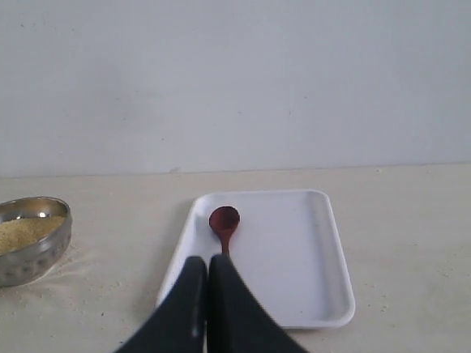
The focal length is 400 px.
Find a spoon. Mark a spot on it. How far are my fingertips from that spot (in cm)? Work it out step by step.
Where the fingertips would meet: at (207, 283), depth: about 12.0 cm
Spoon: at (224, 219), depth: about 54.1 cm
Forward = object depth - fingertip depth = 54.1 - 12.0 = 42.1 cm
Right of the fingertips: about 2.1 cm
Down from the fingertips: about 2.5 cm
Distance = sqrt(forward^2 + right^2 + down^2) = sqrt(42.1^2 + 2.1^2 + 2.5^2) = 42.2 cm
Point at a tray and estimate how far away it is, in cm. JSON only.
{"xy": [286, 251], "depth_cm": 48.4}
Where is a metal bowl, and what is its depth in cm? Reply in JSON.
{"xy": [15, 267], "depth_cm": 44.0}
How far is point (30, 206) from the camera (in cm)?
54.6
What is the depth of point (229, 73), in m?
0.619
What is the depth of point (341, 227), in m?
0.517
